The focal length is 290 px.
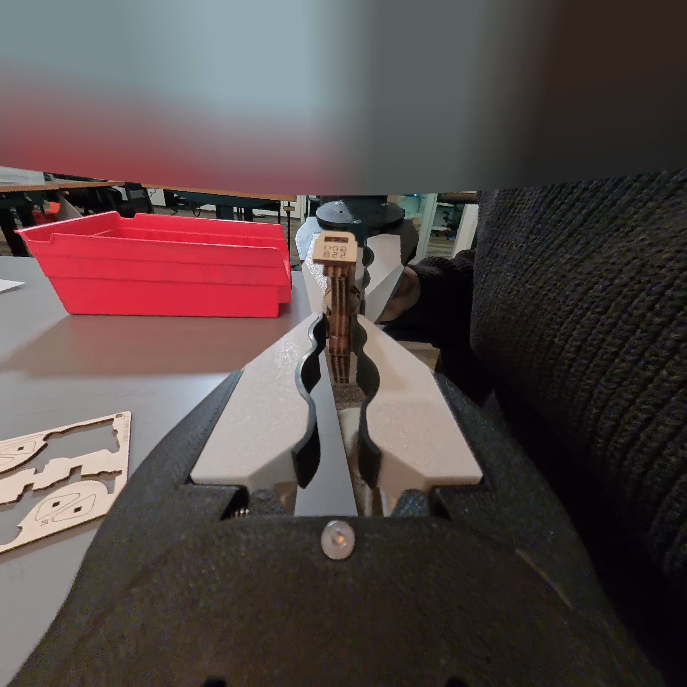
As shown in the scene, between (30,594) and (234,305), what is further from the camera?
(234,305)

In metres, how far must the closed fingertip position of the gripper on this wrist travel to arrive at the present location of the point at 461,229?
3.216

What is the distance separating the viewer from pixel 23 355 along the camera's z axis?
0.956ft

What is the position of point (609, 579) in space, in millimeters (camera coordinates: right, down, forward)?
(120, 106, 130)

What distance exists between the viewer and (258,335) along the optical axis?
37.7 cm

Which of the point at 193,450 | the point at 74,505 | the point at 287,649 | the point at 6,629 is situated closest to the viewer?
the point at 287,649

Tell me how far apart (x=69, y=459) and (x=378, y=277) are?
0.791 feet

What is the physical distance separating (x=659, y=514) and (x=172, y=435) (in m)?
0.145

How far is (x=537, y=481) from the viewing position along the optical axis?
0.064 metres

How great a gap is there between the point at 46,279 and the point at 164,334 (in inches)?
11.60

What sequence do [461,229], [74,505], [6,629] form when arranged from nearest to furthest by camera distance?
[6,629], [74,505], [461,229]

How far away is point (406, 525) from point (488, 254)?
0.633 ft

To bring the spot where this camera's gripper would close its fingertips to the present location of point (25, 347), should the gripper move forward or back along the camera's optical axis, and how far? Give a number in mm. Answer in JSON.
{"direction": "forward", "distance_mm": 152}

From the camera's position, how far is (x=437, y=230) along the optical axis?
4.769 metres

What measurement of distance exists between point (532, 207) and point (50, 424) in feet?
1.188

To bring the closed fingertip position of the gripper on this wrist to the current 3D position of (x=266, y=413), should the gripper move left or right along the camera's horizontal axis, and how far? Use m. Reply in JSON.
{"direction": "left", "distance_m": 0.021}

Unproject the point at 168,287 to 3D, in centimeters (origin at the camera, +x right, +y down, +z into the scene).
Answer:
(-22.5, -7.3, 37.1)

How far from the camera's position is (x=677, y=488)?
8.6cm

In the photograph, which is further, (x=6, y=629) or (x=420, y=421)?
(x=6, y=629)

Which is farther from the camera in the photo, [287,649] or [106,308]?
[106,308]

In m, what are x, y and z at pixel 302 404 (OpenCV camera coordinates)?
(-0.012, 0.017, 0.082)

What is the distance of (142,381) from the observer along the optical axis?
27.5 cm

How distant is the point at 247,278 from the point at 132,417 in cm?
21.0

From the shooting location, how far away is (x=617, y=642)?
43 mm

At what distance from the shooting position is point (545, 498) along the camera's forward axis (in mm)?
60

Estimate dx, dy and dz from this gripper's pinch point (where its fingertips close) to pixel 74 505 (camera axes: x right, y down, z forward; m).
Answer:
(-0.159, 0.110, 0.018)

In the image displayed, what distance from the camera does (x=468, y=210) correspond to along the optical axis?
2824mm
